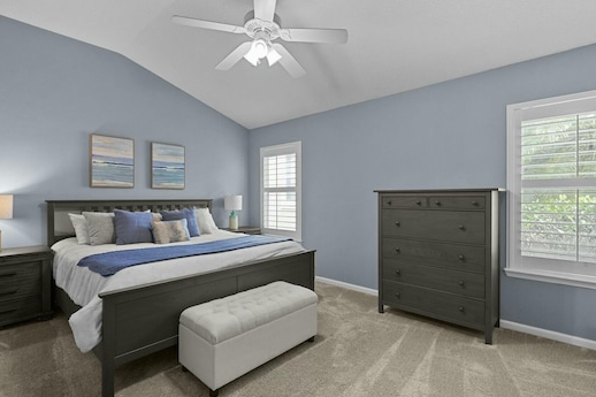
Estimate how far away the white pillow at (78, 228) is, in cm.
355.7
